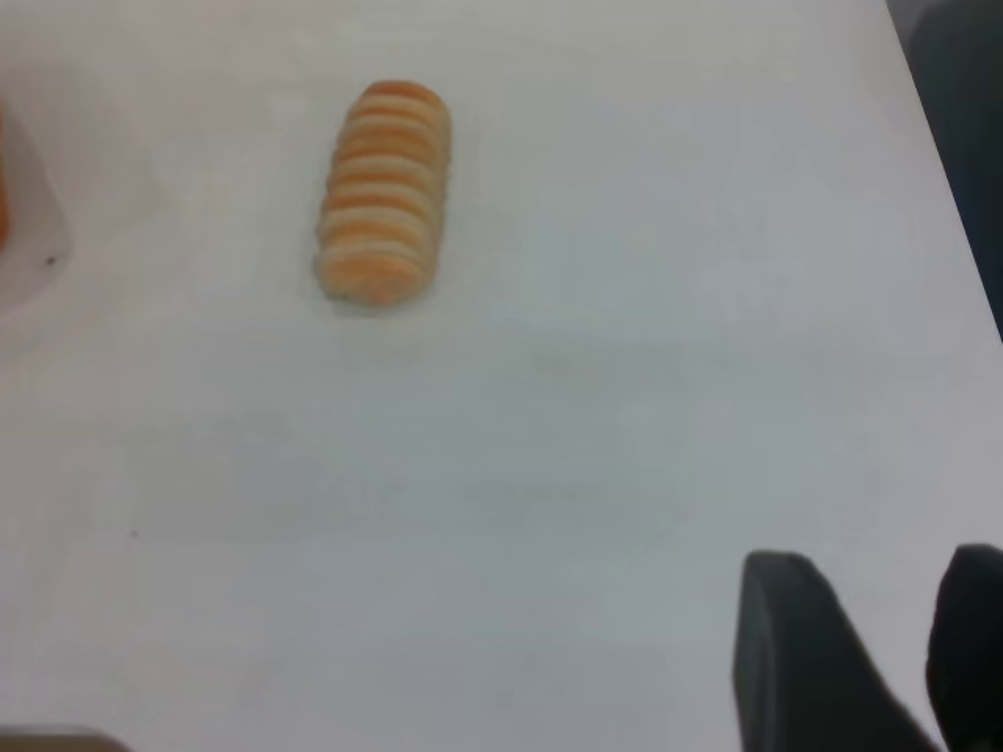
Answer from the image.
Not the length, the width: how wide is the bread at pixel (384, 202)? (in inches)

The bread at pixel (384, 202) has a width of 2.5 inches.

